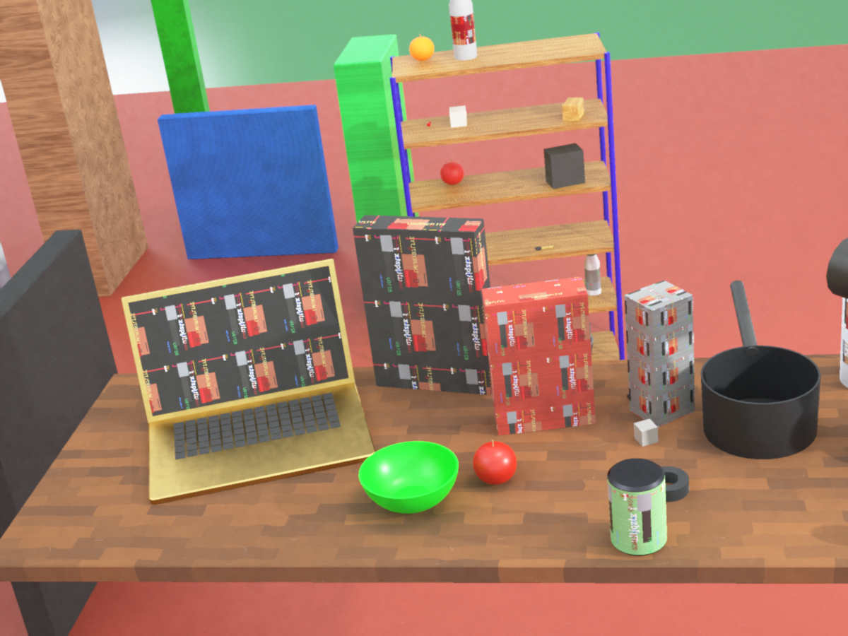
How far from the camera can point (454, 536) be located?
178.6 centimetres

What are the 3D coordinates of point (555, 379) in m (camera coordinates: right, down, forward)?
(0.199, 0.092, 1.957)

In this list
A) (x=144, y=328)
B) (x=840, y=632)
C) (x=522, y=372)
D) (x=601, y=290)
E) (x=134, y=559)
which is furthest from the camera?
(x=601, y=290)

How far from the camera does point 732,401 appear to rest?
6.028 ft

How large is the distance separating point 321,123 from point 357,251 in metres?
3.956

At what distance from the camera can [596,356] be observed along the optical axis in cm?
371.6

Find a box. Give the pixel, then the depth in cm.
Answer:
(425,301), 206.3 cm

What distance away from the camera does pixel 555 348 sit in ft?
6.339

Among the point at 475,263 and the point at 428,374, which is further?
the point at 428,374

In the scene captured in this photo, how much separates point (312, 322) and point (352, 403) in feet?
0.497

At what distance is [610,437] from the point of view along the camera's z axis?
1.959m

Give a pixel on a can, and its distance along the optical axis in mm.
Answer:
(637,507), 1662 mm

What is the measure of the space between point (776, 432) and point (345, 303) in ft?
8.277

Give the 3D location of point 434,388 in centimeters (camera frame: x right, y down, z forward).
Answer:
(1.8, 11.6, 213.8)

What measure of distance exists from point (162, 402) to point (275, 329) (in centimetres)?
22.2

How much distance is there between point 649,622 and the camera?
8.947ft

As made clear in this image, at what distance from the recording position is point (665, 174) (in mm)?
4906

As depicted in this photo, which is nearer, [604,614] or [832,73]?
[604,614]

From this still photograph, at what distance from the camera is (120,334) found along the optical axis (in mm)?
4223
